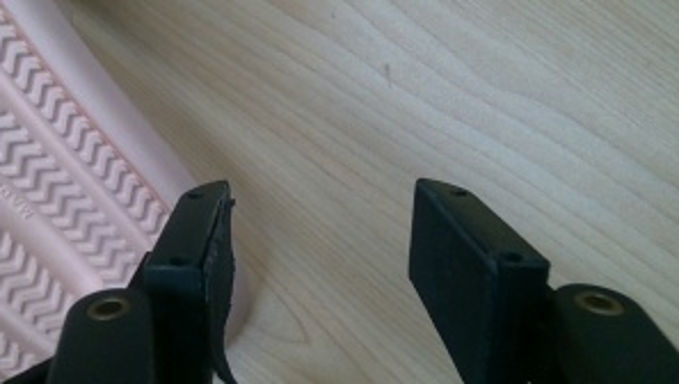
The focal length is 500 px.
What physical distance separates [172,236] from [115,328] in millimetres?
20

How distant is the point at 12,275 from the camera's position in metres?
0.140

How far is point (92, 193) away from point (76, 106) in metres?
0.025

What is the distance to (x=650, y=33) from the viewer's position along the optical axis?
21.0 cm

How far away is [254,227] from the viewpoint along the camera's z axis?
191 millimetres

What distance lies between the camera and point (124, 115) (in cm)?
13.6

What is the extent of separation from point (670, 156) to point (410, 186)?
0.325 ft

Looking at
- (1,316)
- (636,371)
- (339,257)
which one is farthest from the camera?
(339,257)

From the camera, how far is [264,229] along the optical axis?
0.191 m

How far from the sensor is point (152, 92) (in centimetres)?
19.5

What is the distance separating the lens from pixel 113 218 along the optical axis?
0.141 meters

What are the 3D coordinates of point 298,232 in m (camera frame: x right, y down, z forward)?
(-0.016, 0.015, 0.191)

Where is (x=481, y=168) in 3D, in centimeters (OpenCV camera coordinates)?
(5.4, -0.9, 19.9)

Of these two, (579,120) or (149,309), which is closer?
(149,309)

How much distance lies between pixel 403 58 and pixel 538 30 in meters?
0.055

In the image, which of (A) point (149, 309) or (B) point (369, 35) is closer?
(A) point (149, 309)

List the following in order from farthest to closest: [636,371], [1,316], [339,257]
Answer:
1. [339,257]
2. [1,316]
3. [636,371]

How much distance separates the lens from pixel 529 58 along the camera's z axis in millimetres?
206

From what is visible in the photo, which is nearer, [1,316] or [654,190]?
[1,316]

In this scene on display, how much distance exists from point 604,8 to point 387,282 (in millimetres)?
140

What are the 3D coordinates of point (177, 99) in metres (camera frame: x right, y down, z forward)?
(-0.066, -0.038, 0.196)

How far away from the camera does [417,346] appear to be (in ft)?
0.619

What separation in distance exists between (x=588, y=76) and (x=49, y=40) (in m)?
0.194
